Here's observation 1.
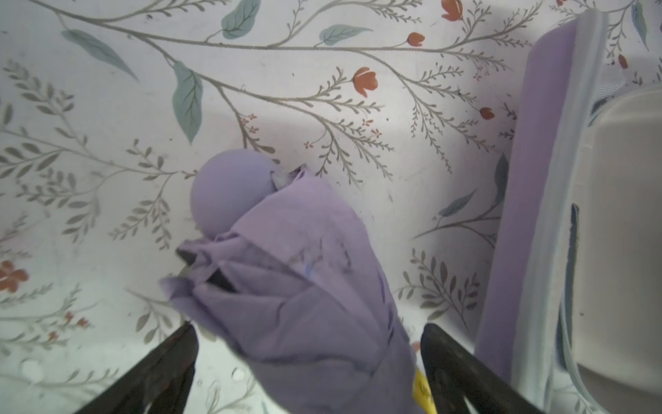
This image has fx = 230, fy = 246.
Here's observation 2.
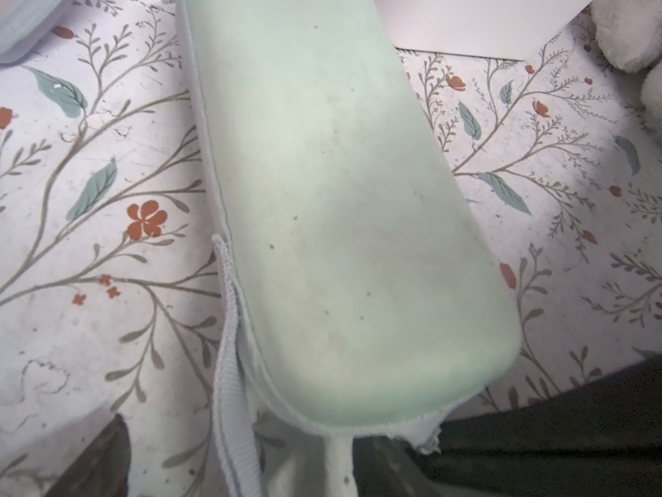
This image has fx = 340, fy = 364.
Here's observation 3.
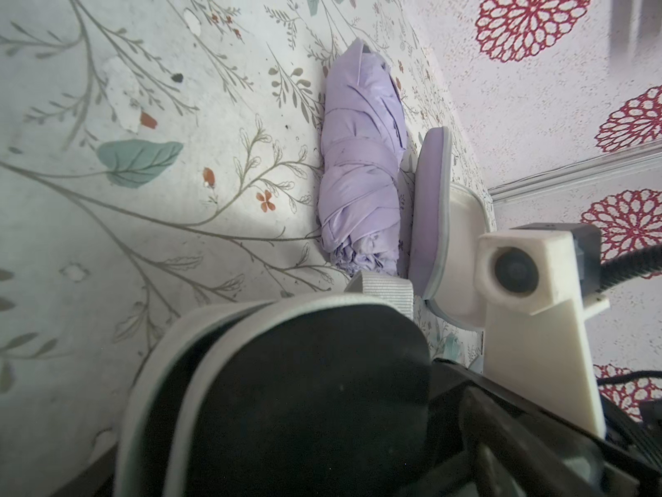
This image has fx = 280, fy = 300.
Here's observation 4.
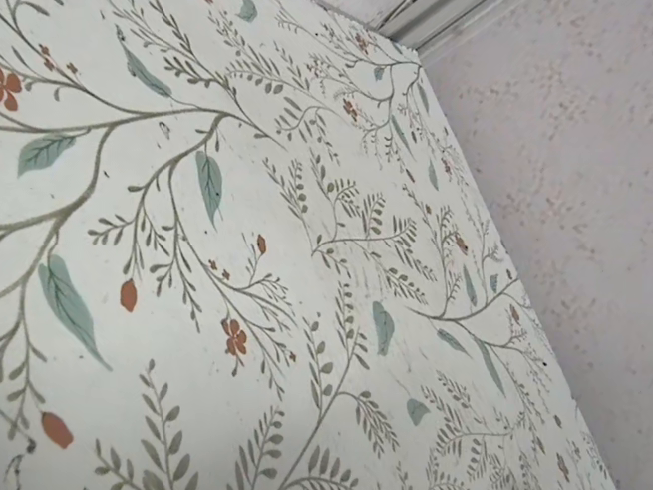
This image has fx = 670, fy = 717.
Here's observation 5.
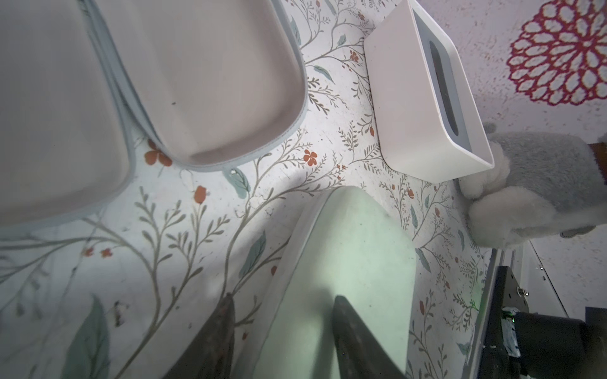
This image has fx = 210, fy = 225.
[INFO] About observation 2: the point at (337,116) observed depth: 11.6 cm.
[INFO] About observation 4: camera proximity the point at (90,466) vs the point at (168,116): The point at (90,466).
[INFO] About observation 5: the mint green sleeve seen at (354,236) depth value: 11.4 cm.
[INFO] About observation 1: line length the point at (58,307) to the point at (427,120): 20.8 cm.
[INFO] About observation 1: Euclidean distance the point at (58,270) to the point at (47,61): 9.6 cm.
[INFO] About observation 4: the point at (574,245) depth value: 58.3 cm.
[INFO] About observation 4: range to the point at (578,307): 58.1 cm.
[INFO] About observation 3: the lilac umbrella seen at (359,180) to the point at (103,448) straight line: 14.8 cm.
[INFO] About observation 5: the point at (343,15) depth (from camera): 25.6 cm.
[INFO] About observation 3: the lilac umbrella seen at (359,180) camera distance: 16.2 cm.
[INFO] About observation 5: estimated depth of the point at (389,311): 11.7 cm.
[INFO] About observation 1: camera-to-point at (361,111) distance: 13.0 cm.
